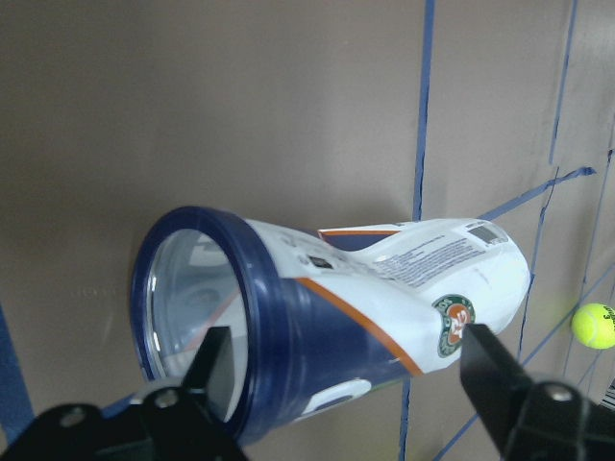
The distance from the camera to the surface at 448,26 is 0.279 metres.
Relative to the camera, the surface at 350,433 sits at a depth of 0.316 metres.
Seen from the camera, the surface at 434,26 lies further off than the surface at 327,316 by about 0.135 metres.
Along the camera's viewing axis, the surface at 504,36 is 0.333 metres out.
